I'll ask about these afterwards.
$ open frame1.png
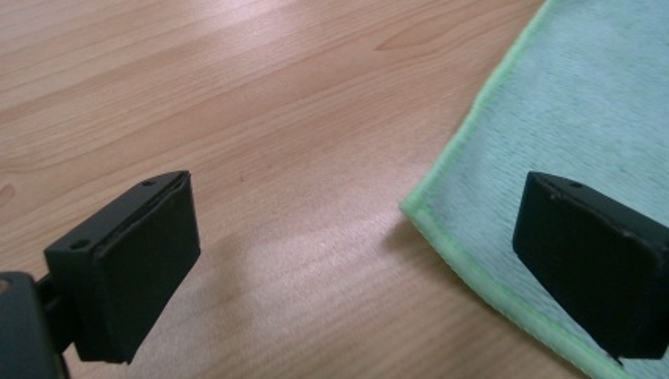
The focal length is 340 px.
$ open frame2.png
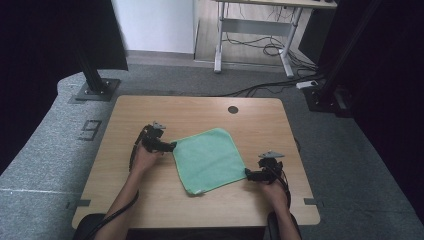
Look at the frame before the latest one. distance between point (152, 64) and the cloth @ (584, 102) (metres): 0.187
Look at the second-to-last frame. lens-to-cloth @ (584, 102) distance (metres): 0.146
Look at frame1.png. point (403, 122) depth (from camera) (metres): 0.139
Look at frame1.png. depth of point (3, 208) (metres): 0.118
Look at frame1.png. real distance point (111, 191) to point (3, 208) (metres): 0.035
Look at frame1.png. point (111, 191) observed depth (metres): 0.122
